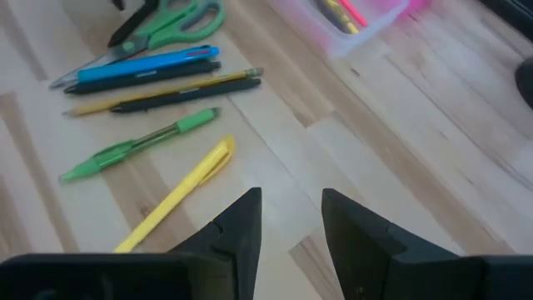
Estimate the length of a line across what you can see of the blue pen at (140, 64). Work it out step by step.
True size: about 13.5 cm
Endpoints: (78, 77), (219, 50)
Size in the image = sqrt((219 - 78)^2 + (77 - 50)^2) = 144 px
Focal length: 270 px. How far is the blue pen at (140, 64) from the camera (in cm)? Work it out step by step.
Distance = focal length * true size / size in the image = 270 * 13.5 / 144 = 25.3 cm
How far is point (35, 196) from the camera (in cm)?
20.5
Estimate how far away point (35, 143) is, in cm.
22.2
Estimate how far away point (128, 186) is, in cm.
22.0
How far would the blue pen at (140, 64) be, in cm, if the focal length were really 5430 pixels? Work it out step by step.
Distance = focal length * true size / size in the image = 5430 * 13.5 / 144 = 509.1 cm
